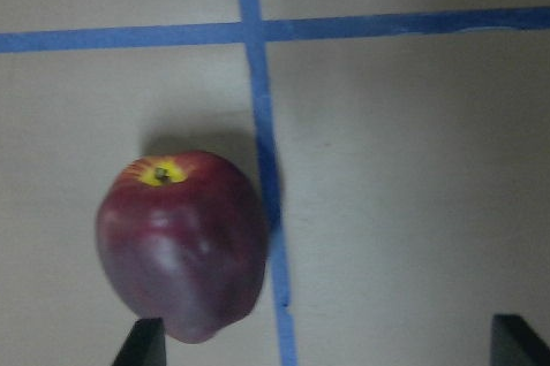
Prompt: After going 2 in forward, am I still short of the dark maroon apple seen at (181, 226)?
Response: yes

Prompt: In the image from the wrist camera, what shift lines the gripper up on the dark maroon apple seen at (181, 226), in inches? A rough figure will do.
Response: 2 to the left, 1 up

